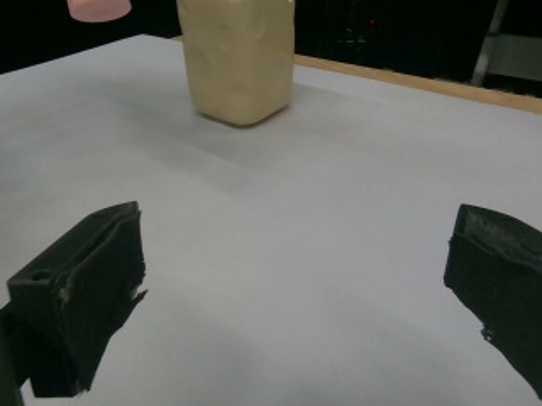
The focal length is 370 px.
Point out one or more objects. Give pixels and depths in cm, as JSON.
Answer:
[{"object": "cup", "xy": [241, 58], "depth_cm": 29.8}]

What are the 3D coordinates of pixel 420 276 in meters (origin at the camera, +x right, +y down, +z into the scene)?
(0.082, 0.040, 0.204)

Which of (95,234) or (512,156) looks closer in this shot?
(95,234)

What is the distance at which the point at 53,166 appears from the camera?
0.984 feet

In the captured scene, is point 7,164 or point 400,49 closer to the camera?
point 7,164

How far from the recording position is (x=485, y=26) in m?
1.42

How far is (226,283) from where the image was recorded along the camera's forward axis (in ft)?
0.66

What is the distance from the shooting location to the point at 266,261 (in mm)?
214

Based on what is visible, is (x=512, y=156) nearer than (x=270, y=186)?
No

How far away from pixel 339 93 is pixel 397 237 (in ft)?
0.74

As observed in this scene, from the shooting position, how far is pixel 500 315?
0.08 metres

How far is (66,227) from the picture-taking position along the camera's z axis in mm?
239

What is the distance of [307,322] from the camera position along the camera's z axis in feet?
0.60

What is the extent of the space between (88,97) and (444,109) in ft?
1.27

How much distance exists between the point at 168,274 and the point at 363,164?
172 mm

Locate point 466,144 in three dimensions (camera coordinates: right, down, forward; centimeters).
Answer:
(16.4, -4.9, 31.5)

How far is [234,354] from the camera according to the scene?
169 mm
